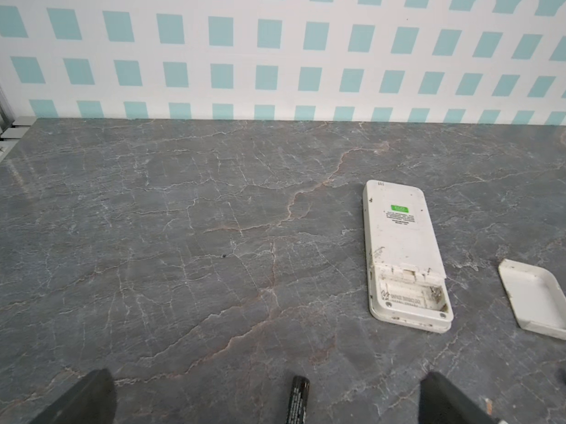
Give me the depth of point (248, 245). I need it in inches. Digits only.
10.2

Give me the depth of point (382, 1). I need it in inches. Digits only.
15.2

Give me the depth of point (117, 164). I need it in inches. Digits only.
12.4

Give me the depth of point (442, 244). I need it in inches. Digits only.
11.2

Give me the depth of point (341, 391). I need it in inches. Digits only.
7.4

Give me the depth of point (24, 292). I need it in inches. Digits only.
8.0

